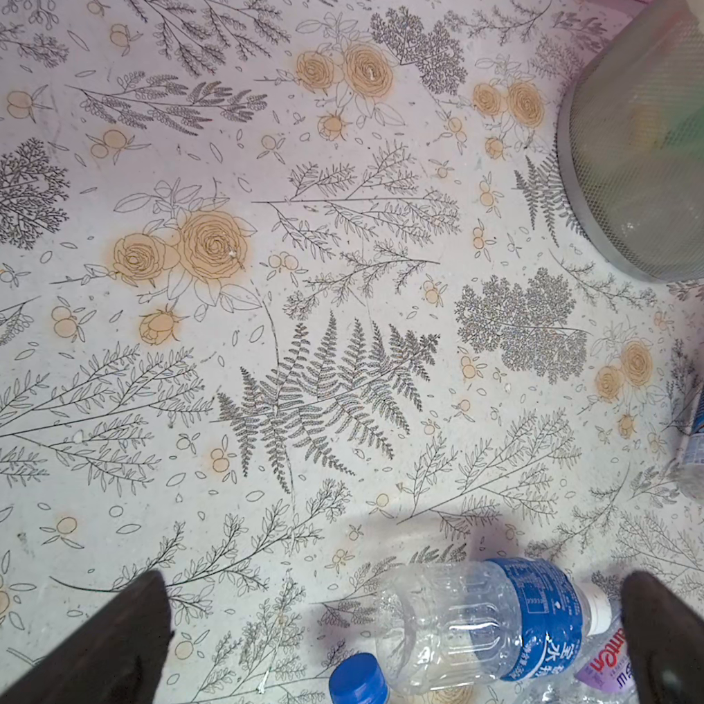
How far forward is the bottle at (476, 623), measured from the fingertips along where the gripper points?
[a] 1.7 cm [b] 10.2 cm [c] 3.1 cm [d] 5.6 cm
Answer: b
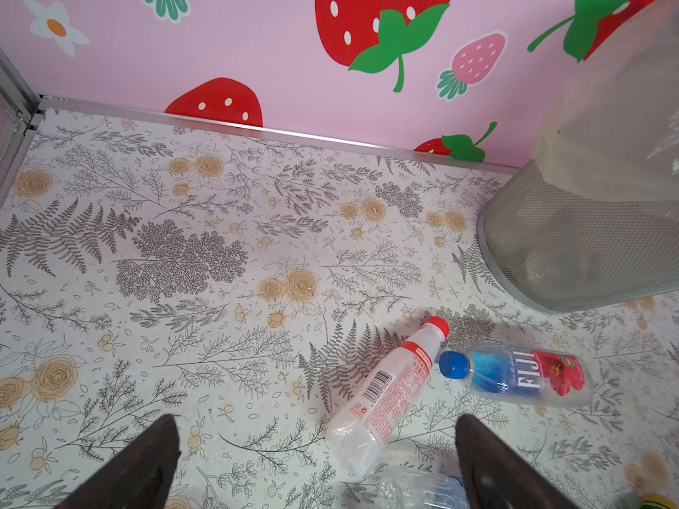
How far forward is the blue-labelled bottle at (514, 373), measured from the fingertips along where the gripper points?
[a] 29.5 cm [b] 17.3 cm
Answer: b
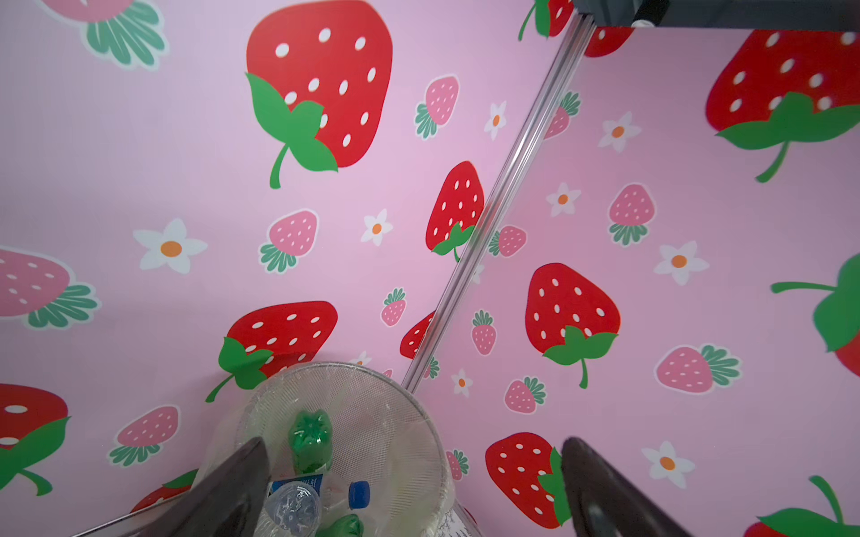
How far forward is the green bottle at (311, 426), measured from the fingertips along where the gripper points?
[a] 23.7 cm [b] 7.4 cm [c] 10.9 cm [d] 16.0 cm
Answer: a
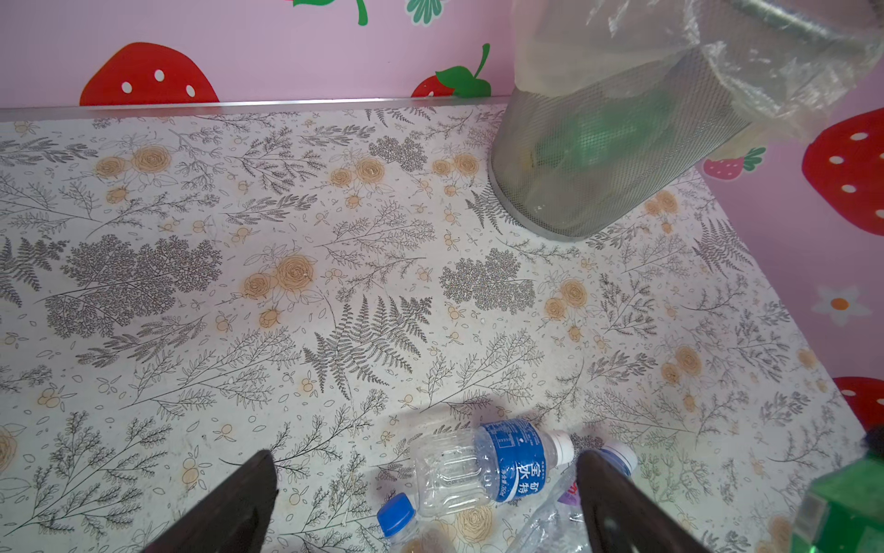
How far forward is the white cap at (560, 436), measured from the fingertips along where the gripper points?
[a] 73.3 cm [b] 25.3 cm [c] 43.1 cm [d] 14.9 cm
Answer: d
